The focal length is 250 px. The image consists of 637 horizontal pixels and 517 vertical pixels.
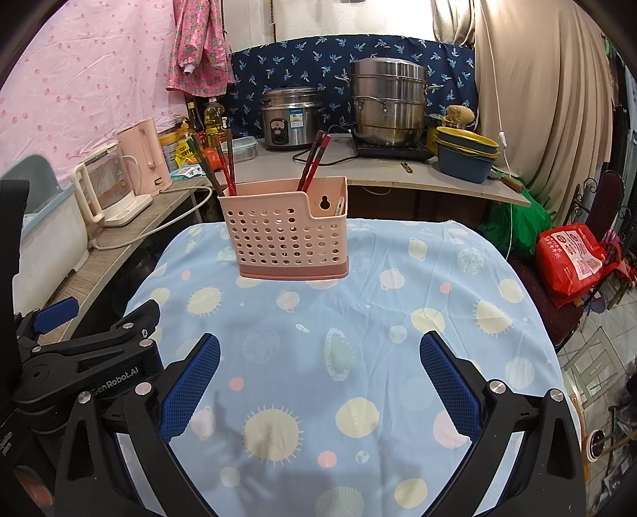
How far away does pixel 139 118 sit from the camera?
2.238 feet

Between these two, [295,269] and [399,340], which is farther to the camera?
[295,269]

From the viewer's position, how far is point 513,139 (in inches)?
29.29

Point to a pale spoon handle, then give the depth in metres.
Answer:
(339,206), 0.369 metres

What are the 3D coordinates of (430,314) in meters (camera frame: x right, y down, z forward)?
(0.155, 0.066, 0.318)

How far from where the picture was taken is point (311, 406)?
0.239 metres

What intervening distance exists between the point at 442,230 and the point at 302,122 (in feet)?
2.190

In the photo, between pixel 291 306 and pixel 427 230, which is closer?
pixel 291 306

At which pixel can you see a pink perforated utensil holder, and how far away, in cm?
[285, 235], 34.8 cm

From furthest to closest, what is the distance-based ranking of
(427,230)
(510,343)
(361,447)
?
(427,230) → (510,343) → (361,447)

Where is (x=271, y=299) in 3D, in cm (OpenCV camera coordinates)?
(-7.3, 4.8, 36.5)

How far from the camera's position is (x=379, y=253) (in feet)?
1.375

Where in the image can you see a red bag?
(573, 263)

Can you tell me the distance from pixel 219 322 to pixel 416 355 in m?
0.272

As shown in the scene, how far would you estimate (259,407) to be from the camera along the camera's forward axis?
23.9cm

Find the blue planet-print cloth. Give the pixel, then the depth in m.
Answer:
(358, 318), 0.324 m

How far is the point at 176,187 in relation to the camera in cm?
64.1

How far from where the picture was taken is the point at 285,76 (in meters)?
0.892

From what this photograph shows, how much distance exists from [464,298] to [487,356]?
0.325 ft

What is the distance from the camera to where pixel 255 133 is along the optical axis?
114.9 cm

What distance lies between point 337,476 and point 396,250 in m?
0.352
